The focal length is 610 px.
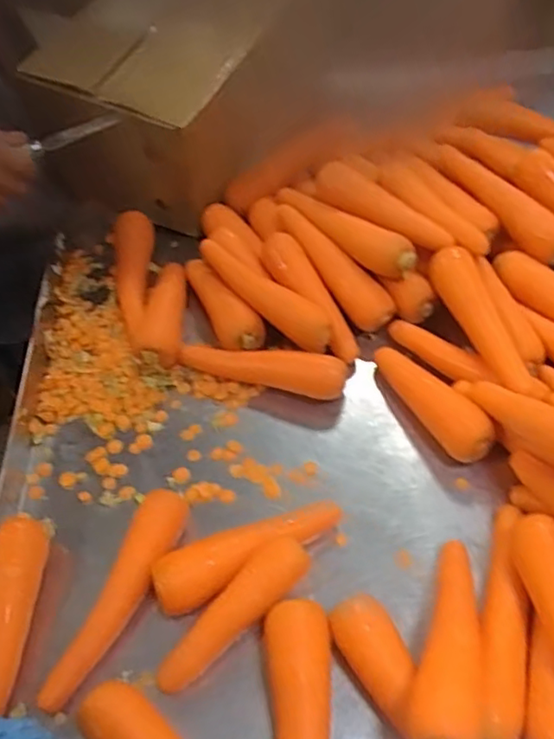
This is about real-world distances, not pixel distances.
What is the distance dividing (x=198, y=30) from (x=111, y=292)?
32.3cm

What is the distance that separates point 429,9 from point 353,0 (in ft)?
0.573

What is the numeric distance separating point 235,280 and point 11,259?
0.328m

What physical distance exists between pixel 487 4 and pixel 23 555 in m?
1.107

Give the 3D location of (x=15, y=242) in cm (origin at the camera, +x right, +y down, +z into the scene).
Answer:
(-33.1, -15.8, 79.4)

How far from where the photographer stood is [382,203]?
73.3cm

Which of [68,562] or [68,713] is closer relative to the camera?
[68,713]

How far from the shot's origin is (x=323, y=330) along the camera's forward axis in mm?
653

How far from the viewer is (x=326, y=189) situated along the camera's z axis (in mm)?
762

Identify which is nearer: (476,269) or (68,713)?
(68,713)

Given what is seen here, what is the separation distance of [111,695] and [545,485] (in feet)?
1.277

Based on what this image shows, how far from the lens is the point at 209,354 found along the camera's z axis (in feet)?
2.211

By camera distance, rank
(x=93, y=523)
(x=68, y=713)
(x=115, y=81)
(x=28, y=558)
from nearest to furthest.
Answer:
1. (x=68, y=713)
2. (x=28, y=558)
3. (x=93, y=523)
4. (x=115, y=81)

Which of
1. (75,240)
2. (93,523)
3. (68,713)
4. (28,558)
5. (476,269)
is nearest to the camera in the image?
(68,713)

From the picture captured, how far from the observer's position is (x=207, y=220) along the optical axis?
776 mm

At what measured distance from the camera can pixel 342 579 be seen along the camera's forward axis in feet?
1.726

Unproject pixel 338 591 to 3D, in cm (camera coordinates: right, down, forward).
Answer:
(5.4, 19.7, 52.0)

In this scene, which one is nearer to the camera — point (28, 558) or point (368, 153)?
point (28, 558)

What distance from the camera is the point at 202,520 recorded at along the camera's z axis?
1.882 ft

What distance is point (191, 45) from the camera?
775 millimetres

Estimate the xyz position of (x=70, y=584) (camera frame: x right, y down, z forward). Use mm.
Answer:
(-190, 198, 547)

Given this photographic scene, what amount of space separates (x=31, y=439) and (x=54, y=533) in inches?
4.43

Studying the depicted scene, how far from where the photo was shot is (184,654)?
462mm
